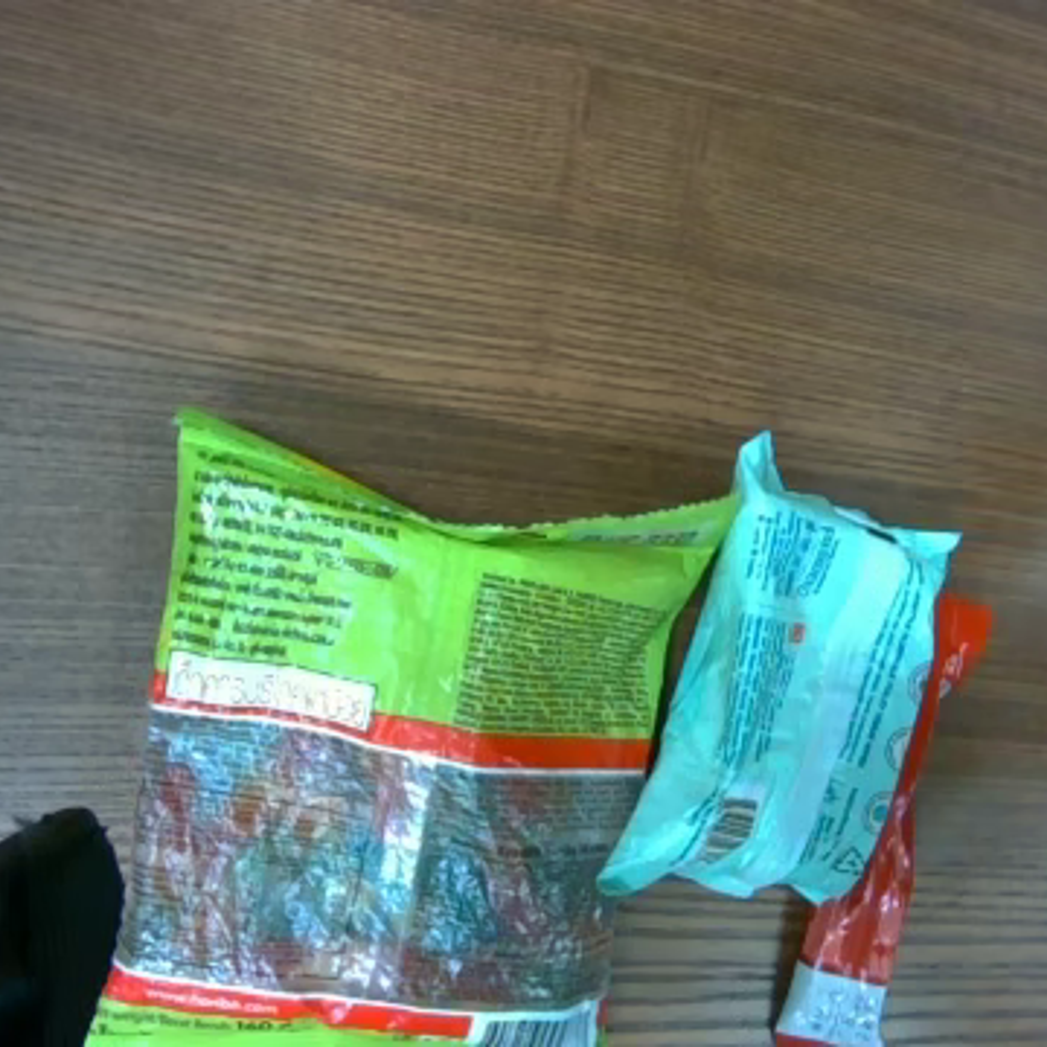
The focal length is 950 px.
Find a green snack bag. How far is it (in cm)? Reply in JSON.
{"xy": [405, 684], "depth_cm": 23.0}
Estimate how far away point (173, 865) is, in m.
0.228
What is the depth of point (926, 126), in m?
0.294
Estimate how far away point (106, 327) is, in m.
0.235
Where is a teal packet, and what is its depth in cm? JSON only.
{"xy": [760, 812], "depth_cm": 24.8}
